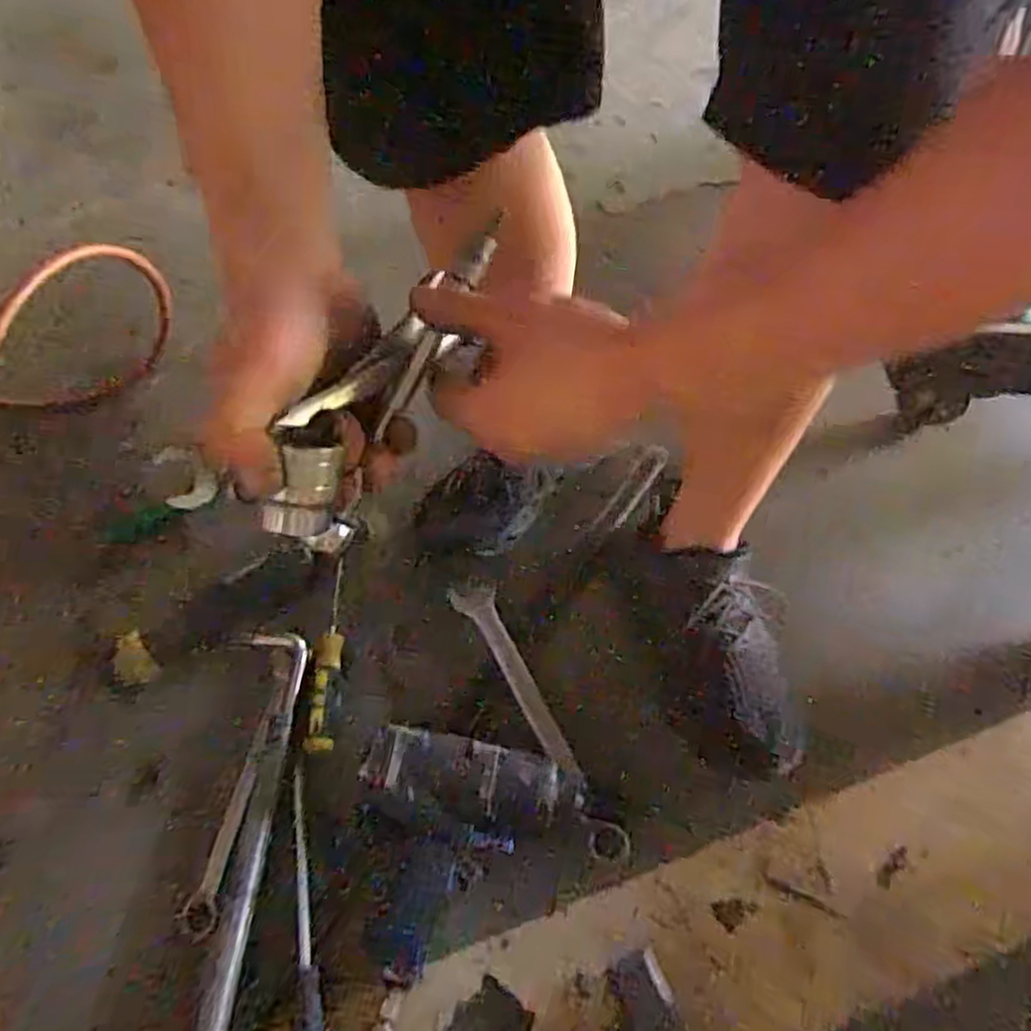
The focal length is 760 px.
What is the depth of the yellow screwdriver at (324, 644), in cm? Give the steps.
Edge pixels: (337, 559), (317, 753)
Real size across the view ≈ 18.5 cm
Size in pixels = √((337 - 317)² + (753 - 559)²) = 195 px
Depth = focal length × real size / size in pixels = 760 × 18.5 / 195 = 72.1 cm
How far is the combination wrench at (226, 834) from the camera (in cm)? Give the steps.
Edge pixels: (289, 656), (190, 936)
Real size across the view ≈ 26.1 cm
Size in pixels = √((289 - 190)² + (936 - 656)²) = 297 px
Depth = focal length × real size / size in pixels = 760 × 26.1 / 297 = 66.8 cm
